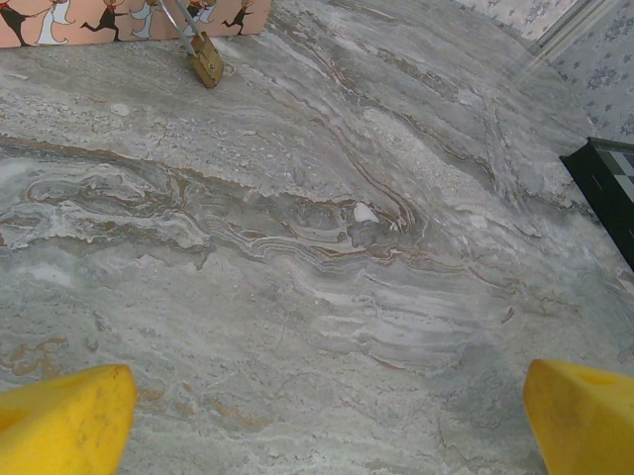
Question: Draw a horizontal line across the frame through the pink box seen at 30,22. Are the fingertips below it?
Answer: Yes.

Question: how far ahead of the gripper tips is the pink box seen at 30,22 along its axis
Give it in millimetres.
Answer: ~172 millimetres.

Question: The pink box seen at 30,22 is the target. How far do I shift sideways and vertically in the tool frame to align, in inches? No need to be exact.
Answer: 6 inches to the left, 3 inches up.

